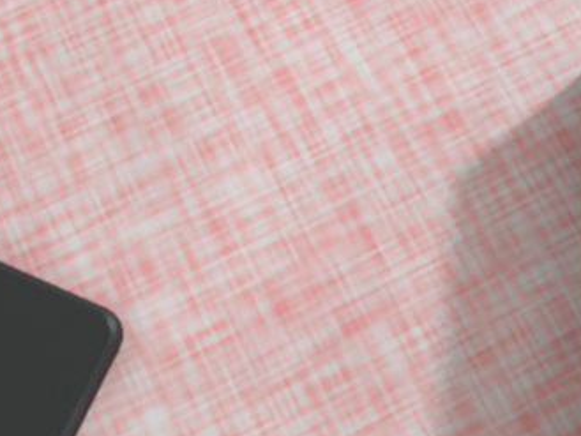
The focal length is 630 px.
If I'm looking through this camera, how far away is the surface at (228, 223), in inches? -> About 8.3in.
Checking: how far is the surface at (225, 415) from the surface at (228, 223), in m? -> About 0.061m.
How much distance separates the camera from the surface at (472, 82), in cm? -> About 21.4cm.
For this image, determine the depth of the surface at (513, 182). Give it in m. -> About 0.202m.
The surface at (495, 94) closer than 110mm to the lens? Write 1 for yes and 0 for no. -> 0
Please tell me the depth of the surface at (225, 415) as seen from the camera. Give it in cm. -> About 19.1cm.
